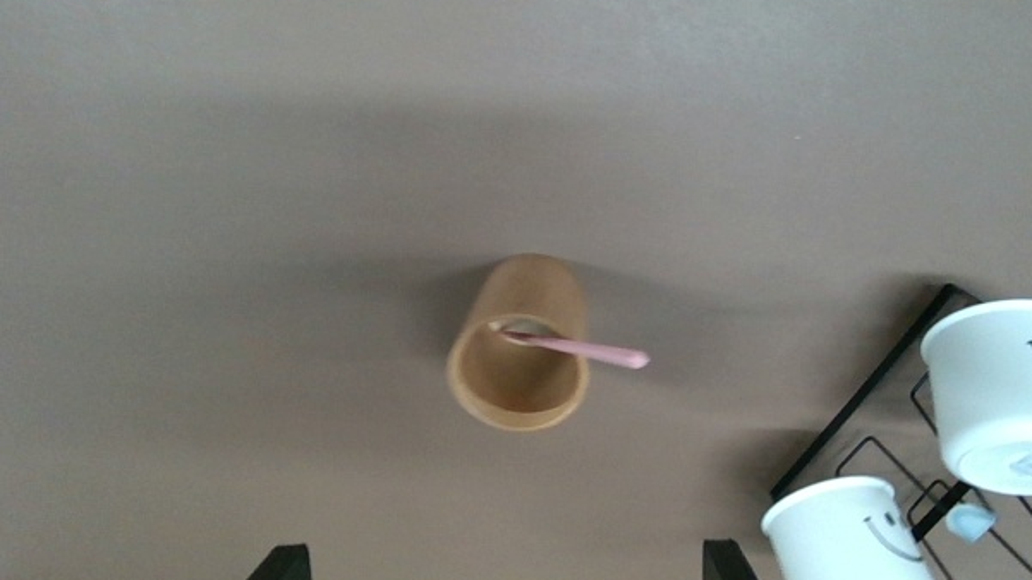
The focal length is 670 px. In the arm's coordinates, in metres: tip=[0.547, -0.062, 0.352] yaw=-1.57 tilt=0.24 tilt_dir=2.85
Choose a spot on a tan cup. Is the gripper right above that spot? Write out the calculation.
Tan cup: pixel (509, 385)
Spot straight below the gripper: (566, 226)
Offset right in the picture ≈ -0.035 m
Offset up in the picture ≈ -0.090 m
Picture right, in the arm's axes = (cos(yaw), sin(yaw)) = (cos(-1.57), sin(-1.57)) = (0.001, -1.000)
Picture up, in the arm's axes = (-sin(yaw), cos(yaw)) = (1.000, 0.001)
Move = offset right × picture right + offset up × picture up = -0.035 × (0.001, -1.000) + (-0.090) × (1.000, 0.001) = (-0.090, 0.035) m
Target = tip + move = (0.547, -0.062) + (-0.090, 0.035) = (0.457, -0.027) m
Length of the move = √((-0.090)² + 0.035²) = 0.097 m
Lined up (within 0.02 m)? 0.097 ≥ 0.02, so no
